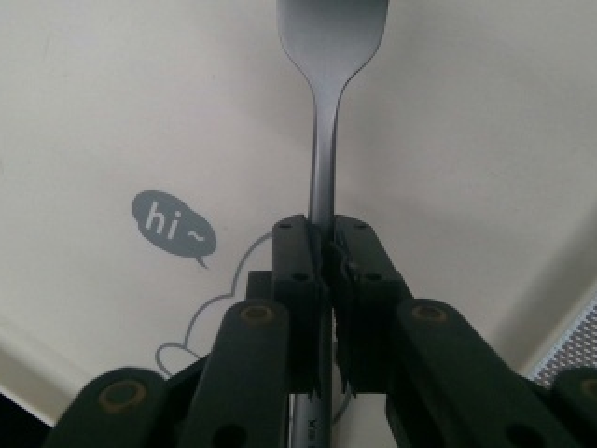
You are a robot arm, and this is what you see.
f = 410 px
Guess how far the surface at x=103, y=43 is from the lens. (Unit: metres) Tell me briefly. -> The surface at x=103, y=43 sits 0.130 metres from the camera.
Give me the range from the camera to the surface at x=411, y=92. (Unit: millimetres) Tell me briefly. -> The camera sees the surface at x=411, y=92 at a depth of 121 millimetres.
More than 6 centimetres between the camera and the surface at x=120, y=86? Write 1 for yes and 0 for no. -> 1
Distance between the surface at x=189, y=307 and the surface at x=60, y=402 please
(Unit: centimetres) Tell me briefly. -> Straight-line distance, the surface at x=189, y=307 to the surface at x=60, y=402: 6.4 centimetres.
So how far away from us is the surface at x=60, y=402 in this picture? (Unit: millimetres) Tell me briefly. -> The surface at x=60, y=402 appears at a camera distance of 148 millimetres.
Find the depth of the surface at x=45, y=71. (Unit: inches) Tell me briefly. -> The surface at x=45, y=71 is at a depth of 5.3 inches.
